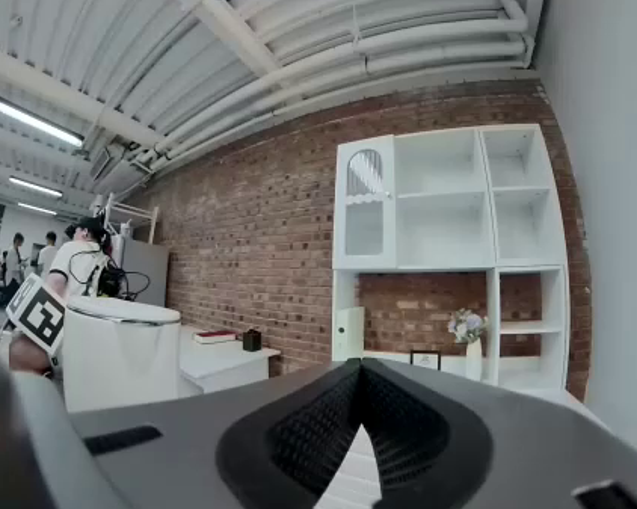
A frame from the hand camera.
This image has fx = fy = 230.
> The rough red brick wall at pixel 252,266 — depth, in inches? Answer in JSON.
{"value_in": 72.4}
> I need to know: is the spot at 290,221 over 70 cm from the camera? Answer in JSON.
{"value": true}
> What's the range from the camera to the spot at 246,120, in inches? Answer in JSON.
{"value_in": 78.5}
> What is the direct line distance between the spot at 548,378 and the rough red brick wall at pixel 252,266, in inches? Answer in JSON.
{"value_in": 78.6}
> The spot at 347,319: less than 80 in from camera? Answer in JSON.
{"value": true}
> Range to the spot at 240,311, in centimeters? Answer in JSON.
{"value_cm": 184.2}
